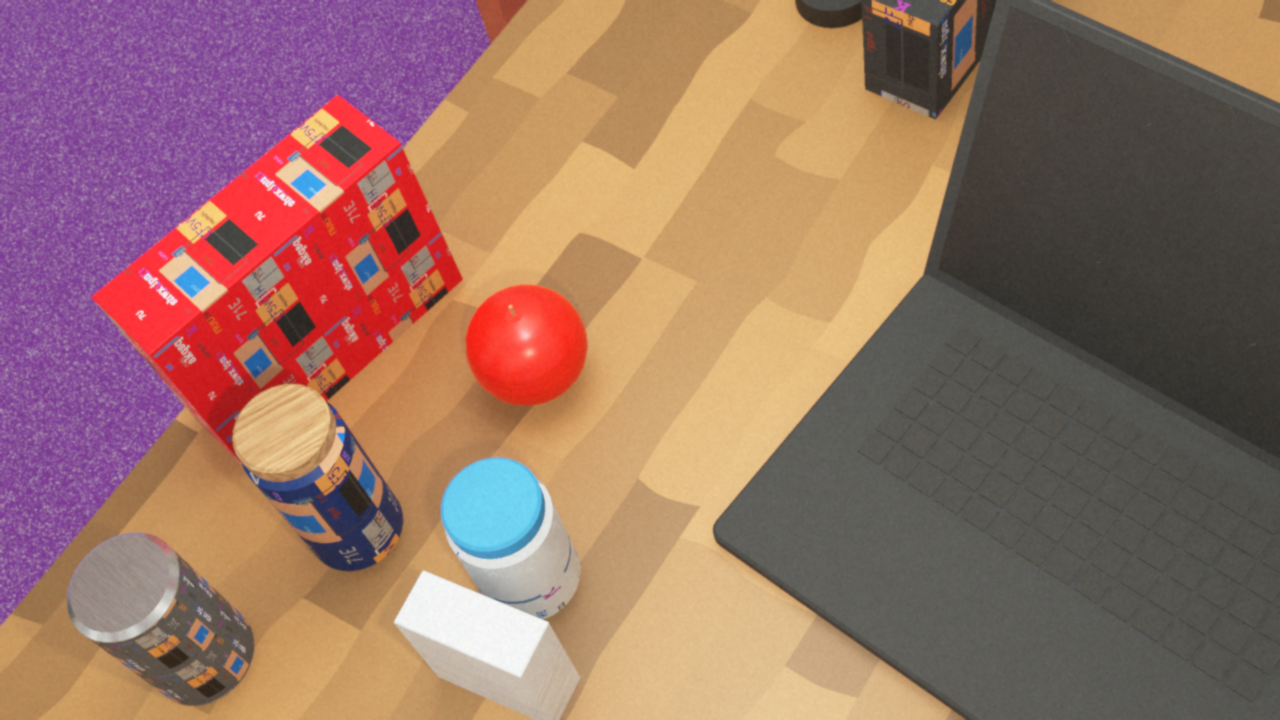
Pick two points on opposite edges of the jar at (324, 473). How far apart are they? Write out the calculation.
Actual size ≈ 6.0 cm
Edge pixels: (275, 507), (362, 448)
Apparent size = √((362 - 275)² + (507 - 448)²) = 105 px
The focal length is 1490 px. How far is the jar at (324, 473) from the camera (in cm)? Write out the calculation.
Distance = focal length × actual size / apparent size = 1490 × 6.0 / 105 = 85.1 cm
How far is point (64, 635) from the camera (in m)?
0.96
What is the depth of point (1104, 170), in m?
0.85
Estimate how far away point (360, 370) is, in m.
1.03
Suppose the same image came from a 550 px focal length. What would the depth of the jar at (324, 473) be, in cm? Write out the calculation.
Distance = focal length × actual size / apparent size = 550 × 6.0 / 105 = 31.4 cm
